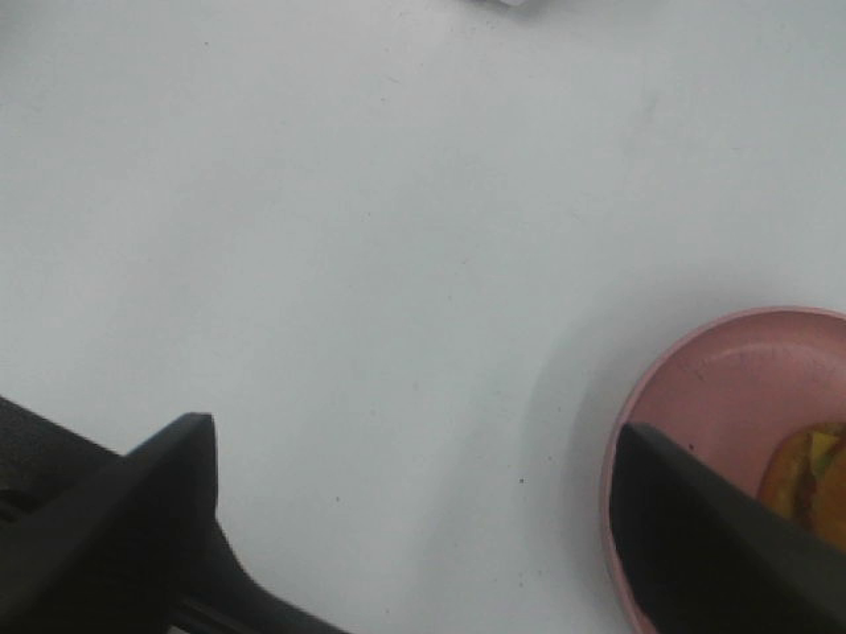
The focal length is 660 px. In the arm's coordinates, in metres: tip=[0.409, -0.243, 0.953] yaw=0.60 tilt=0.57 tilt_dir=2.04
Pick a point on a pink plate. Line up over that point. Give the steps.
Pink plate: pixel (759, 375)
Going straight down, the gripper lands at: (377, 442)
Error right in the image ≈ 0.192 m
Error up in the image ≈ 0.034 m
Image right, in the arm's axes = (cos(yaw), sin(yaw)) = (cos(0.60), sin(0.60)) = (0.825, 0.565)
Image up, in the arm's axes = (-sin(yaw), cos(yaw)) = (-0.565, 0.825)
Move = error right × image right + error up × image up = 0.192 × (0.825, 0.565) + 0.034 × (-0.565, 0.825) = (0.139, 0.137) m
Goal = tip + move = (0.409, -0.243) + (0.139, 0.137) = (0.548, -0.106) m
Distance to move = √(0.139² + 0.137²) = 0.195 m
Already lined up (within 0.02 m)? 0.195 ≥ 0.02, so no
